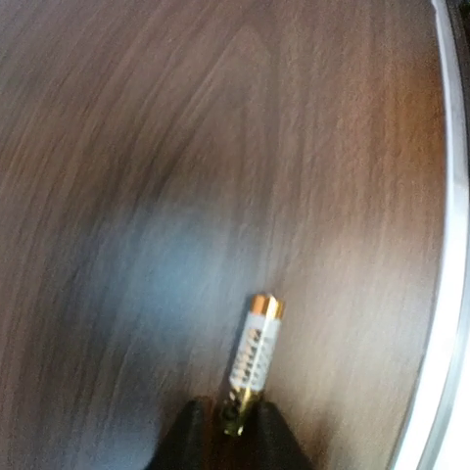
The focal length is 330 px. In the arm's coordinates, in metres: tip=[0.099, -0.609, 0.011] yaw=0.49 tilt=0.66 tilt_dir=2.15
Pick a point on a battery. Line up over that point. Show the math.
Battery: at (252, 362)
Going straight down, the gripper lands at: (230, 415)
Offset right in the picture ≈ 0.006 m
Offset up in the picture ≈ 0.017 m
Picture right, in the arm's axes = (cos(yaw), sin(yaw)) = (cos(0.49), sin(0.49)) = (0.882, 0.471)
Picture up, in the arm's axes = (-sin(yaw), cos(yaw)) = (-0.471, 0.882)
Move = offset right · picture right + offset up · picture up = 0.006 · (0.882, 0.471) + 0.017 · (-0.471, 0.882) = (-0.003, 0.018) m
New position = tip + move = (0.099, -0.609) + (-0.003, 0.018) = (0.096, -0.591) m
Distance to move = √((-0.003)² + 0.018²) = 0.018 m
Lined up before moving (within 0.02 m)? 0.018 < 0.02, so yes
